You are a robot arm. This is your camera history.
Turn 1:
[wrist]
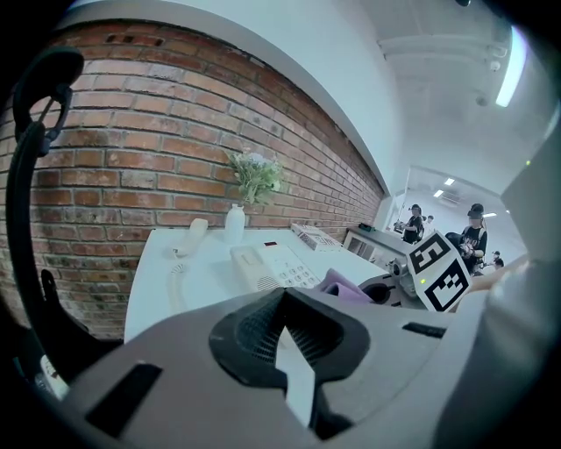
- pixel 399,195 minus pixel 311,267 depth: 1.72 meters
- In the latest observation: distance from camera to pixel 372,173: 1.35 meters
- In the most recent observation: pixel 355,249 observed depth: 1.59 meters
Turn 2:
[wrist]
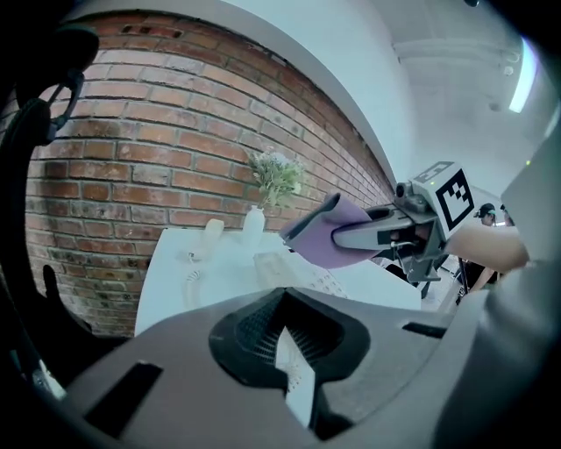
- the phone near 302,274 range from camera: 0.25 meters
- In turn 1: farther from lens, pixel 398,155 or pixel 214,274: pixel 398,155
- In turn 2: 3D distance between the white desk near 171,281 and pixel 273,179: 0.35 meters
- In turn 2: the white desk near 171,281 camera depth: 0.19 meters
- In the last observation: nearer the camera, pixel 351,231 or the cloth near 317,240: pixel 351,231
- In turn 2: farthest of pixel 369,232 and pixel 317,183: pixel 317,183
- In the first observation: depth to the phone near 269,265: 0.27 meters
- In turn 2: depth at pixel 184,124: 0.27 meters
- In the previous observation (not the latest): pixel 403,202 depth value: 3.93 meters
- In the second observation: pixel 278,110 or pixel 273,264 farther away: pixel 278,110
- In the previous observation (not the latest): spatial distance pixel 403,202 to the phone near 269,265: 5.96 meters
